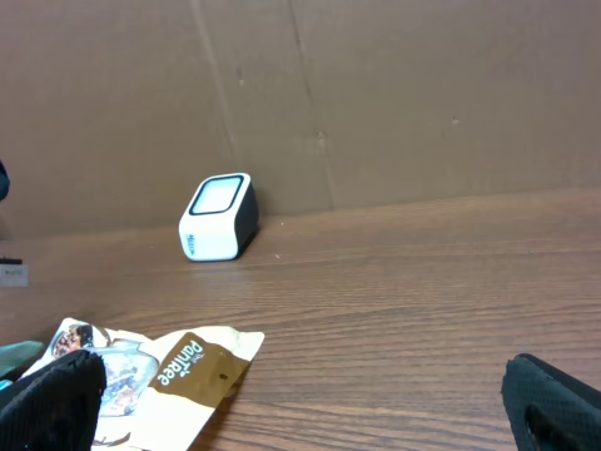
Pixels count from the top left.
**Question:** Which of the two, the point at x=143, y=28 or the point at x=534, y=232, is further from the camera?
**Answer:** The point at x=143, y=28

**Question:** is the point at x=599, y=257 behind the point at x=179, y=414 depth-wise
**Answer:** Yes

**Question:** what depth is the point at x=168, y=93 at
In m, please.
**Answer:** 0.656 m

**Question:** Between the point at x=134, y=404 and the point at x=358, y=233, which is at greater depth?
**Answer:** The point at x=358, y=233

**Question:** What distance separates the point at x=534, y=232 from the point at x=168, y=93? In m, please.
**Answer:** 0.566 m

